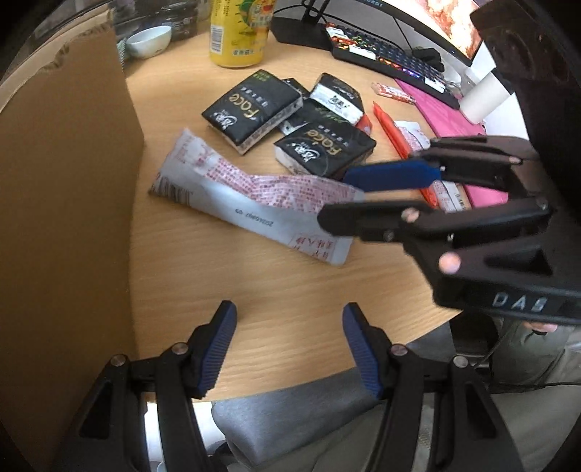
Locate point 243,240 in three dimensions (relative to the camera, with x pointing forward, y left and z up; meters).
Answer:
(0.137, 0.028, 0.004)

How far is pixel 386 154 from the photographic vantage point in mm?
192

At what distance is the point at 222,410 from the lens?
0.774ft

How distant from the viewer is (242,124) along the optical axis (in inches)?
5.27

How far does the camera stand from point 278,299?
5.21 inches

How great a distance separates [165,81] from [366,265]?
267 mm

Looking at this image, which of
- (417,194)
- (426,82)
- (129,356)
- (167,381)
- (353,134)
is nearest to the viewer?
(167,381)

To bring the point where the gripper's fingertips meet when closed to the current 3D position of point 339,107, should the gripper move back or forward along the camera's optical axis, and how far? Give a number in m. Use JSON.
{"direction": "forward", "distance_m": 0.027}

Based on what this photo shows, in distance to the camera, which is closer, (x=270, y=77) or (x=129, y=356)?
(x=129, y=356)

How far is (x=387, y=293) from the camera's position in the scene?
0.151 m

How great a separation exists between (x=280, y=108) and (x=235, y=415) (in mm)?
340

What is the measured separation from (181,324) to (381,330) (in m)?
0.108

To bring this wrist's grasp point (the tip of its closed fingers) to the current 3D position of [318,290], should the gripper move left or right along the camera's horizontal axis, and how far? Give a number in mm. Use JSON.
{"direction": "right", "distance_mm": 20}

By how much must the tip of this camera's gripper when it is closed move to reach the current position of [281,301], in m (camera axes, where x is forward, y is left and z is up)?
(0.002, 0.004, 0.002)

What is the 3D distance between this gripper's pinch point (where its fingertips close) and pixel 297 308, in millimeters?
8

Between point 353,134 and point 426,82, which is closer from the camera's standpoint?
point 353,134

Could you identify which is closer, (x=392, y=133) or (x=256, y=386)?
(x=256, y=386)

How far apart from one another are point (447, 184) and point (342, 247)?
0.165m

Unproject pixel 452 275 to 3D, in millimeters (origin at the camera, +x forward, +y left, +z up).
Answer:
(50, -47, -8)

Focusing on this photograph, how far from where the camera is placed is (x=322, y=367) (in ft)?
0.415

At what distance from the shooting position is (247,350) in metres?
0.120

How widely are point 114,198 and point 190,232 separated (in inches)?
2.11

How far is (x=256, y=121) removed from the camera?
134 millimetres

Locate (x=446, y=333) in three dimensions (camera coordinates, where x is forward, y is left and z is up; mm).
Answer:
(294, -275, -151)

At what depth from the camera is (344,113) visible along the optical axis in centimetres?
16.2

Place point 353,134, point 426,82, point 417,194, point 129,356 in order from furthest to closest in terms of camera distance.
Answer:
point 426,82 → point 417,194 → point 353,134 → point 129,356

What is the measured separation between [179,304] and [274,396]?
0.623 feet
